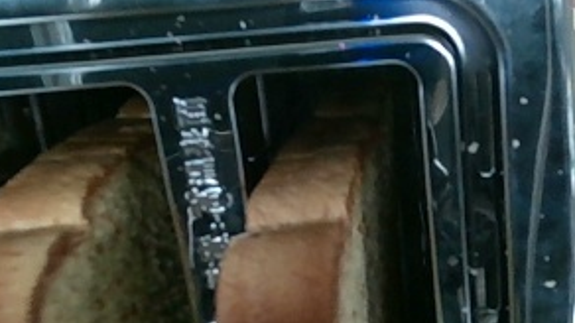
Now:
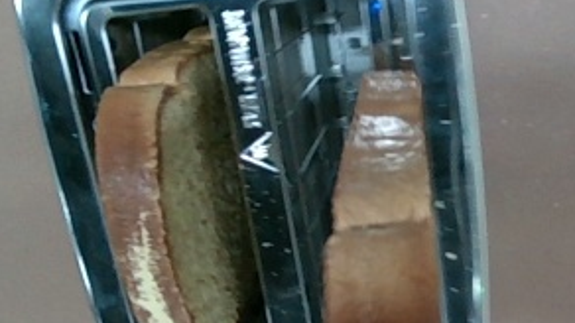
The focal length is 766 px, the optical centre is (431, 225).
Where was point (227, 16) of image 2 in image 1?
[180, 105]
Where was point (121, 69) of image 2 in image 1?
out of view
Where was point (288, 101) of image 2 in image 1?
hidden
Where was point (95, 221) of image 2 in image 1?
out of view
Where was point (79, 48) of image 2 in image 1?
out of view
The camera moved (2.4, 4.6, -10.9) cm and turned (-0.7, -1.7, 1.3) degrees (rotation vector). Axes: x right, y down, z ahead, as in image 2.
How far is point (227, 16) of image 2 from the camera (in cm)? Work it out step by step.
Match in image 1: (180, 105)
Lens distortion: small
Without the rotation = (180, 105) rotated by (0.7, 1.7, -1.3) degrees = (202, 102)
Parallax in y = 102 - 16 = 86 px
Pixels from centre = 102 - 225 = -123 px
Depth = (focal length * move down - pixels from centre * move ahead) / parallax = (766 * 4.6 - (-123) * (-10.9)) / 86 = (3523.6 - 1340.7) / 86 = 2182.9 / 86 = 25.4 cm
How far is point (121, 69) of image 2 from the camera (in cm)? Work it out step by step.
Match in image 1: out of view, so can't triangulate
Depth by eye: about 26.0 cm
